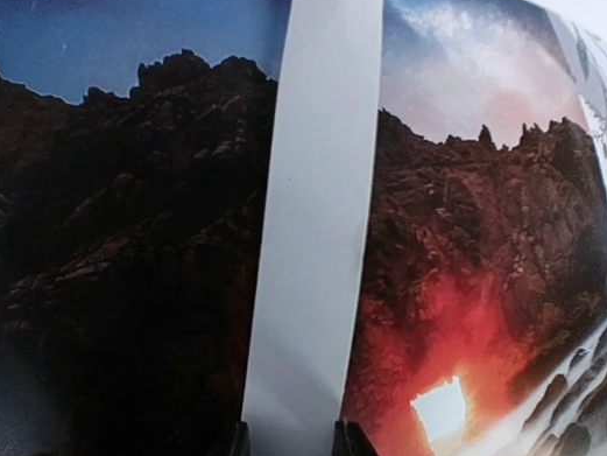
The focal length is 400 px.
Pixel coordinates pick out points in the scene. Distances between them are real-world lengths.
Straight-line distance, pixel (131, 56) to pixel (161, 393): 9 centimeters.
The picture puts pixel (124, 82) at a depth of 9 centimeters.
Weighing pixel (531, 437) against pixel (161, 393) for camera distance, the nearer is pixel (161, 393).
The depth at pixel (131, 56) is 9 centimeters.
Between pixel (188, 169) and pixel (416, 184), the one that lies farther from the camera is pixel (416, 184).
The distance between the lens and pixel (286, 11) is 11 centimeters.
